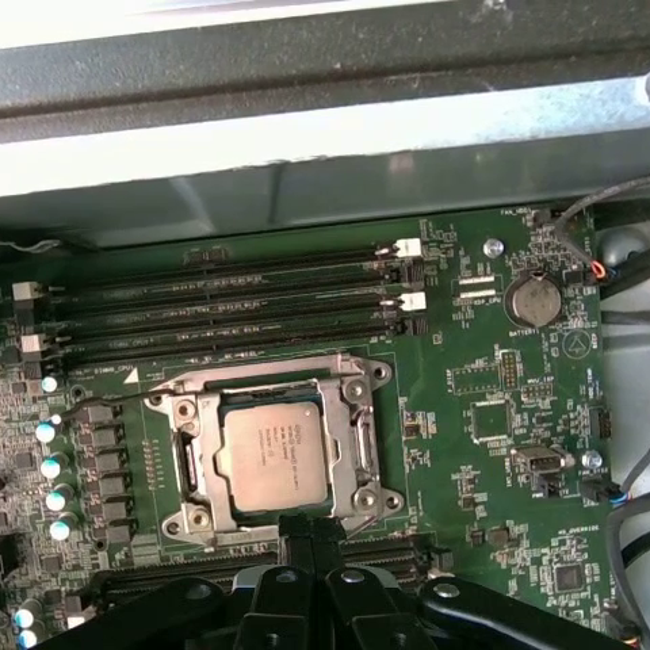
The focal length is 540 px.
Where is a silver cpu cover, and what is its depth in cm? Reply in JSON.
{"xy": [266, 443], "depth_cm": 21.7}
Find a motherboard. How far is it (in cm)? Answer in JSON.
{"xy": [123, 409], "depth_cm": 22.3}
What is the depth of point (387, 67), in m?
0.070
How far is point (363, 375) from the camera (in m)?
0.219
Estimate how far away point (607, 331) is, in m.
0.240
